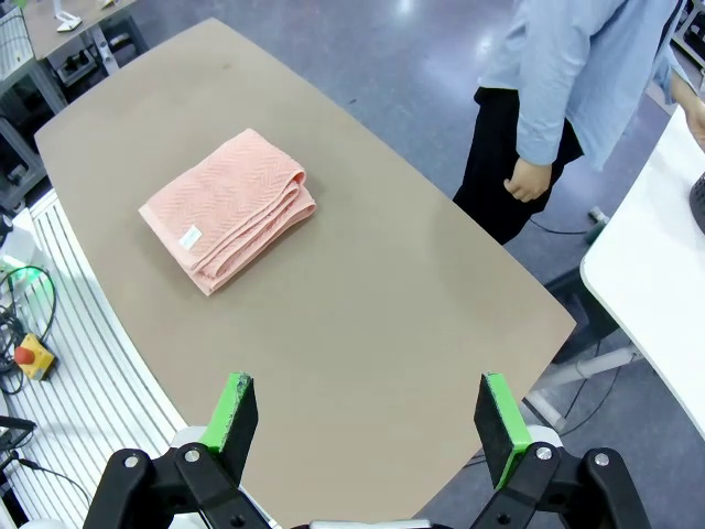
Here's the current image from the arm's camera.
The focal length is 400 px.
The real-world distance between the spot at column 294, row 257 and the spot at column 214, row 143 is approximately 31.1 centimeters.
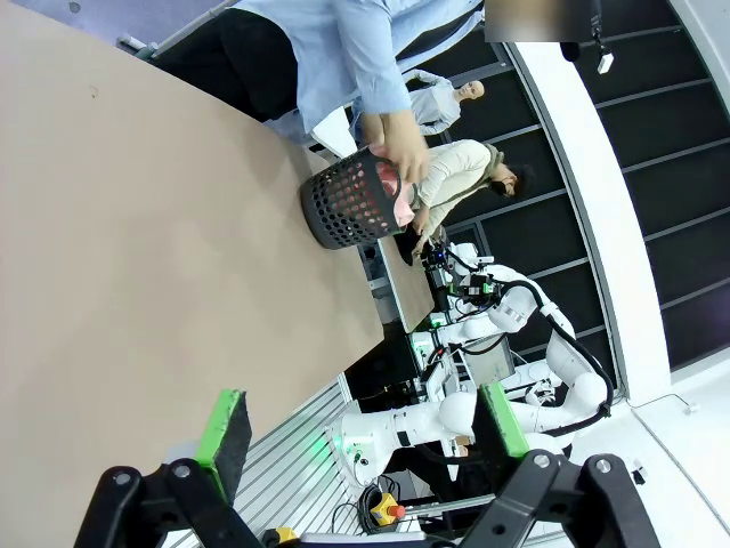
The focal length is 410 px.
The real-world distance between the spot at column 712, row 258 and the spot at column 408, row 368 is approximately 450.4 centimeters.
